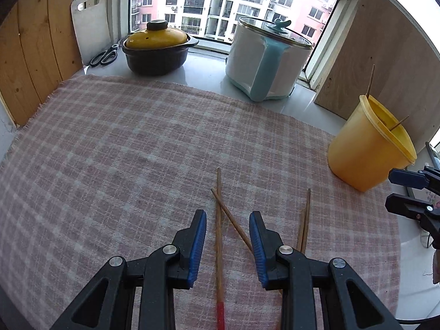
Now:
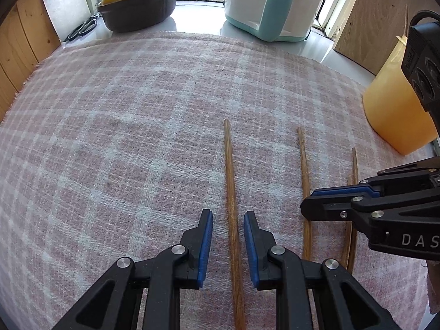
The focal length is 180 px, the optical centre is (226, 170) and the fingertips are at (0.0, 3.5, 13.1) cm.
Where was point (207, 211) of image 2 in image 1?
[200, 212]
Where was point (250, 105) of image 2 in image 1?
[235, 157]
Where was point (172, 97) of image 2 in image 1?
[184, 147]
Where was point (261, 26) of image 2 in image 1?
[252, 89]
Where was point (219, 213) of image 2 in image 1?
[209, 225]
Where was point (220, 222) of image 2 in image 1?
[210, 230]
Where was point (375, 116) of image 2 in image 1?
[336, 162]
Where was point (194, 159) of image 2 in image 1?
[197, 191]
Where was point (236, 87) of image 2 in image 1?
[227, 143]
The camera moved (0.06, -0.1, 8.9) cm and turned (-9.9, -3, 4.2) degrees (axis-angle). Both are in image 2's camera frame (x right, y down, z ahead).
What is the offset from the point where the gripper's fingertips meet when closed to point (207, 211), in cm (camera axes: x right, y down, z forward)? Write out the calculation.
In image 1: (200, 212)
Lens distortion: too large to triangulate
Estimated depth ≈ 11.6 cm
Right of the camera = (x − centre x) × depth ÷ focal length = (207 − 226) × 11.6 ÷ 180 = -1.2 cm
Down from the camera = (y − centre y) × depth ÷ focal length = (211 − 170) × 11.6 ÷ 180 = 2.6 cm
From the fingertips = (right, down, depth) − fingertips = (-1.2, 2.6, 11.6) − (0.0, 3.5, 13.1) = (-1.2, -0.9, -1.5) cm
Between the fingers? maybe
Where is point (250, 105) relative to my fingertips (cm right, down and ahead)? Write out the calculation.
In image 1: (235, 157)
Lens distortion: too large to triangulate
Estimated depth ≈ 17.0 cm
Right of the camera ≈ 2.3 cm
Down from the camera ≈ -6.5 cm
From the fingertips = (right, down, depth) − fingertips = (2.3, -6.5, 17.0) − (0.0, 3.5, 13.1) = (2.3, -10.0, 3.9) cm
Between the fingers? no
